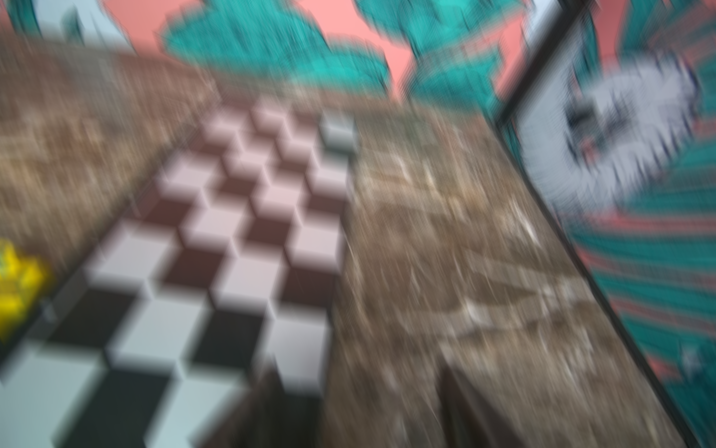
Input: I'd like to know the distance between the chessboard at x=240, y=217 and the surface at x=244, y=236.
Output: 1.5 cm
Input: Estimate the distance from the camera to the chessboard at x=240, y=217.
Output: 16.6 cm
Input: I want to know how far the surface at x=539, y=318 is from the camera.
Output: 19.6 cm
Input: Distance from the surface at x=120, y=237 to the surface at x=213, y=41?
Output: 34.6 cm
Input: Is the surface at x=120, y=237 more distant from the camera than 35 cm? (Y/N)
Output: N
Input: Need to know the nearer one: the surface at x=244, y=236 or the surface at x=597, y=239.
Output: The surface at x=244, y=236
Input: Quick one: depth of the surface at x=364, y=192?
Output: 24.3 cm
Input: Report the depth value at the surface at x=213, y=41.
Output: 36.3 cm
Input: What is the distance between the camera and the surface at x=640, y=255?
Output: 25.6 cm
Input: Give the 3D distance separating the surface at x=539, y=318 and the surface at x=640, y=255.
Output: 16.5 cm
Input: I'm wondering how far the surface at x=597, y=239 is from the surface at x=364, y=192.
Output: 28.8 cm
